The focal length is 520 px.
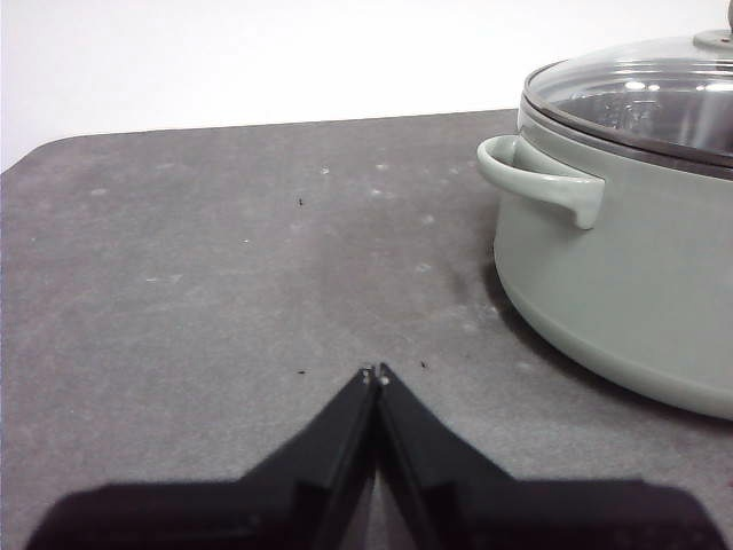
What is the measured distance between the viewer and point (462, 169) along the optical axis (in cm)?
57.1

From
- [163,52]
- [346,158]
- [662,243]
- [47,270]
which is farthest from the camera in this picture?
[163,52]

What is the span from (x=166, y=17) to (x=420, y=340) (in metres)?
0.577

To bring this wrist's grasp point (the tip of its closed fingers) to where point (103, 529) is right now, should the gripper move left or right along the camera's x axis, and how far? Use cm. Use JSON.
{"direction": "left", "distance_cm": 2.7}

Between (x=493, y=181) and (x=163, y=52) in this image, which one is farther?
(x=163, y=52)

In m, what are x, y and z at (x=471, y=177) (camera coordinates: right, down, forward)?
(0.102, -0.105, 0.551)

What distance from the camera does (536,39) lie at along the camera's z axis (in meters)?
0.736

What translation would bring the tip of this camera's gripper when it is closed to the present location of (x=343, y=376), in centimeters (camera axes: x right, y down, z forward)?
(-1.9, 3.2, 16.9)

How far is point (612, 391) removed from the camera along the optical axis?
287 mm

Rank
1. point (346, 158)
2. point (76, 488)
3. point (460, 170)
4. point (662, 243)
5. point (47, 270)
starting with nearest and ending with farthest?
1. point (662, 243)
2. point (76, 488)
3. point (47, 270)
4. point (460, 170)
5. point (346, 158)

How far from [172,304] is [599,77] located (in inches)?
13.05

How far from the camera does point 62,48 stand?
66.4 cm

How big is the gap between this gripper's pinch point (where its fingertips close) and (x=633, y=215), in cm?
15.3

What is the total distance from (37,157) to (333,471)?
2.389ft

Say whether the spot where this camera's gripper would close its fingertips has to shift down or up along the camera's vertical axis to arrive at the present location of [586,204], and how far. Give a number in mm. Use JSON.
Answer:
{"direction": "up", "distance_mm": 59}

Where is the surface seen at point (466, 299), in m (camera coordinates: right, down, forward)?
(0.064, 0.017, 0.364)

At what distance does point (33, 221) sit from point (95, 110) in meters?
0.289

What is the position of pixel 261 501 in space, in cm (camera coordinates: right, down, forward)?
(-1.2, 2.4, 5.5)

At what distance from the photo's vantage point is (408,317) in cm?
34.8

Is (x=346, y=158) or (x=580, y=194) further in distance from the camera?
(x=346, y=158)

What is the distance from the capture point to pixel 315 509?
6.5 centimetres

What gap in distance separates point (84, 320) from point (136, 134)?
452mm

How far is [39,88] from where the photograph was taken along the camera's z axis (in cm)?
68.4

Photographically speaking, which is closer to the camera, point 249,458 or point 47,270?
point 249,458

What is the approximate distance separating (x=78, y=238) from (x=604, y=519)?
49.3cm

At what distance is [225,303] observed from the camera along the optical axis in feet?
1.202

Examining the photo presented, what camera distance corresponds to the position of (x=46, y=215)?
1.629 feet
